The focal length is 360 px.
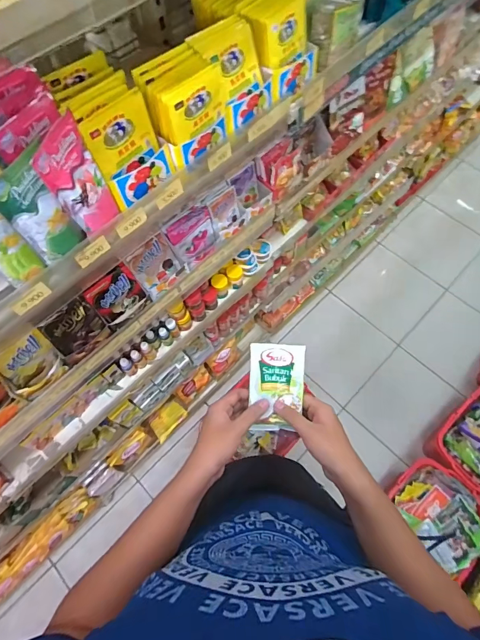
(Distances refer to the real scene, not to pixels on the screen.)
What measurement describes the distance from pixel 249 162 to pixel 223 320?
1.698ft

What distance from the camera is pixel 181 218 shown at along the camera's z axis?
0.746m

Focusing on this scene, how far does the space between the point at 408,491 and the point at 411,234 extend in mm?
1555

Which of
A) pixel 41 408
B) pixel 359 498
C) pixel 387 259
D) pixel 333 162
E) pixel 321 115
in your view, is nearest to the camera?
pixel 359 498

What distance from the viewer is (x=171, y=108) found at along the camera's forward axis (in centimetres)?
48.9

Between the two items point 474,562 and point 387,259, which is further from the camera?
point 387,259

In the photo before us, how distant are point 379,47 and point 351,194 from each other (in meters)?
0.523

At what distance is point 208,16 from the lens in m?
0.604

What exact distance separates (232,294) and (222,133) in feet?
1.739

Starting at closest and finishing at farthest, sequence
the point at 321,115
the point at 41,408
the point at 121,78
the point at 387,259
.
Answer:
the point at 121,78, the point at 41,408, the point at 321,115, the point at 387,259

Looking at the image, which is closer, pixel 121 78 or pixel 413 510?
pixel 121 78

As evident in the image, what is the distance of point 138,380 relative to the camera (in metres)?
0.994

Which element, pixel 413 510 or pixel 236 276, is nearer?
pixel 236 276

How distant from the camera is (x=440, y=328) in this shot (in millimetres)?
1808

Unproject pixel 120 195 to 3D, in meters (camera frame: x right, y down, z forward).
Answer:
(-0.178, -0.185, 0.539)

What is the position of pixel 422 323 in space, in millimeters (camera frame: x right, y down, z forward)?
(933, 20, 1859)

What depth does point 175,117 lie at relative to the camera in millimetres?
500

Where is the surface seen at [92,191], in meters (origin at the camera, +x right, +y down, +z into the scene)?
(-0.197, -0.171, 0.487)

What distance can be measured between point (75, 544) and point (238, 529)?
56.12 inches

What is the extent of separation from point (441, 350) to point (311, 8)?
162.4 centimetres

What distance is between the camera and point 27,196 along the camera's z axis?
420mm

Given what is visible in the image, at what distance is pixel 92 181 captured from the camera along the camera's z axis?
18.98 inches

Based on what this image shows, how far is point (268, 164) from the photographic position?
816 mm
